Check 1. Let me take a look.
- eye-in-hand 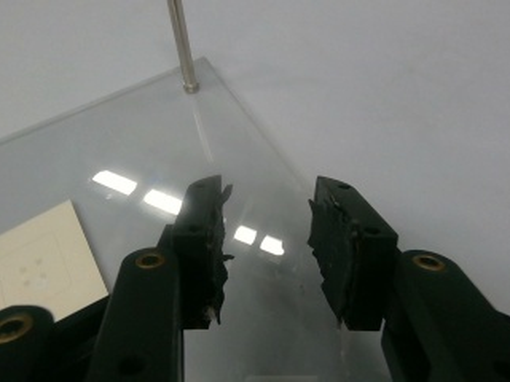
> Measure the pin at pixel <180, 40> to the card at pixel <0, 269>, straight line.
12.3 cm
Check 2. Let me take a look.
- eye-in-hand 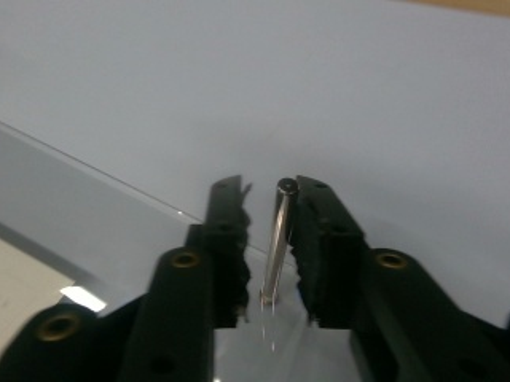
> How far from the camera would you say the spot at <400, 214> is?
15.6 cm
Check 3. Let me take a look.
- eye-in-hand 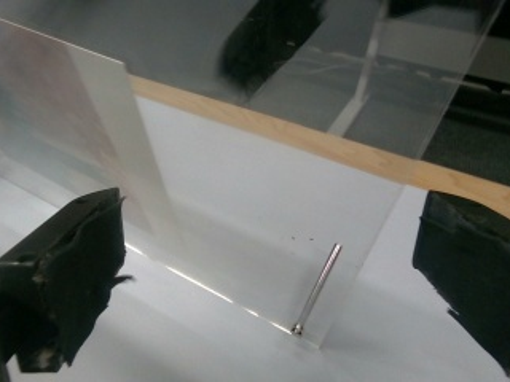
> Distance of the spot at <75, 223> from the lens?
7.3 cm
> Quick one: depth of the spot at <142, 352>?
20.7 cm
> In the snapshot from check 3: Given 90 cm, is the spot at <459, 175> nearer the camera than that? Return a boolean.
true
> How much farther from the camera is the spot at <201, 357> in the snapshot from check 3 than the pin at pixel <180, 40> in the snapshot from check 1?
5.3 cm
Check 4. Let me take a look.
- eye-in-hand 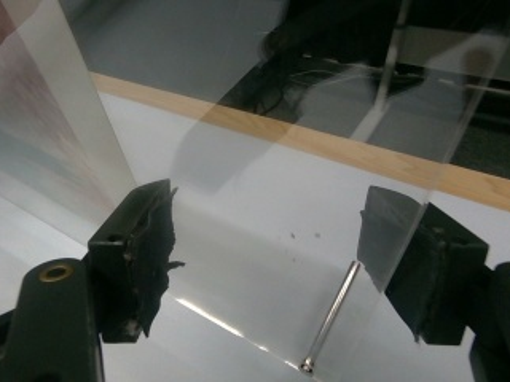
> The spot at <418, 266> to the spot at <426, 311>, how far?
0.9 cm
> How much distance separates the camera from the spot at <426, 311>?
7.5 cm
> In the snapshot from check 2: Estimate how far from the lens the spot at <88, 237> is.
16.7 cm
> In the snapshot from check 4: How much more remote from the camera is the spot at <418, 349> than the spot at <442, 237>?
12.2 cm
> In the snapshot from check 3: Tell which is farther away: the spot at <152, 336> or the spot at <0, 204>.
the spot at <0, 204>
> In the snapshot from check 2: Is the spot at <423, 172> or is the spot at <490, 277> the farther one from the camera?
the spot at <423, 172>
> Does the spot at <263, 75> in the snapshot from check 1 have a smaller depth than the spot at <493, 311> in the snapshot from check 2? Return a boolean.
false
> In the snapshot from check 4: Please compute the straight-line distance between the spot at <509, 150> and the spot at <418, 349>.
156.8 cm
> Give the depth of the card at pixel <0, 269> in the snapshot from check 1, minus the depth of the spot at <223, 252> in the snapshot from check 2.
5.4 cm
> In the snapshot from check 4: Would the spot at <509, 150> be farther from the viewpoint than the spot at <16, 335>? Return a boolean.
true
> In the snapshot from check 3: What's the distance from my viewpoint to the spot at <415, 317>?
23.9 cm
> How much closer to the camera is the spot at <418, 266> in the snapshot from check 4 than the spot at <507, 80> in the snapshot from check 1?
10.4 cm
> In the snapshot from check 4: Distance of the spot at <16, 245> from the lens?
24.0 cm
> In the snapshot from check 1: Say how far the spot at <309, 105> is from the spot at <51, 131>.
13.1 cm
